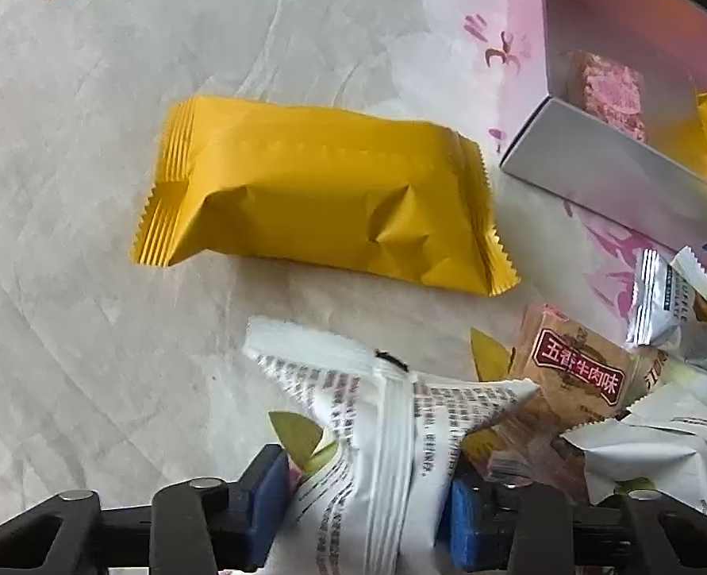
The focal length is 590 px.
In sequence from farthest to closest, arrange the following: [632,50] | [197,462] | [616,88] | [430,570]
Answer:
[632,50] > [616,88] > [197,462] > [430,570]

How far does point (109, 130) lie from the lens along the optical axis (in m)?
0.205

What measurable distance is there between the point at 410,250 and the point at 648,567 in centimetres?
12.9

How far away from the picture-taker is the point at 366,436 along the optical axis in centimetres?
12.8

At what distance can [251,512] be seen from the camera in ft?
0.324

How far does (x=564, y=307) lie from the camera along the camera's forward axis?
0.741 ft

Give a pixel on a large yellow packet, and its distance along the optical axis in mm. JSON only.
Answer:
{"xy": [318, 193], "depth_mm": 172}

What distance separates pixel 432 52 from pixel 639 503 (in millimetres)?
243

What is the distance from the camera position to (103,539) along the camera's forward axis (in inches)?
3.29

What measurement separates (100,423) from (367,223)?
0.326 feet

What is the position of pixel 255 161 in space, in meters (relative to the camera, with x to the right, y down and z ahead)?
(-0.029, -0.037, 0.170)

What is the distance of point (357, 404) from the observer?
0.135 meters

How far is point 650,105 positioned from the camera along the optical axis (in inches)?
12.56

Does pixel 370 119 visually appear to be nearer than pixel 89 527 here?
No

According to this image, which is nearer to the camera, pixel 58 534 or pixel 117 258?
pixel 58 534

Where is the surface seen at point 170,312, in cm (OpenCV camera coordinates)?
(-5.8, 0.8, 18.1)

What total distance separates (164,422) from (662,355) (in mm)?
183

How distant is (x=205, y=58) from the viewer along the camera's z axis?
0.234 meters
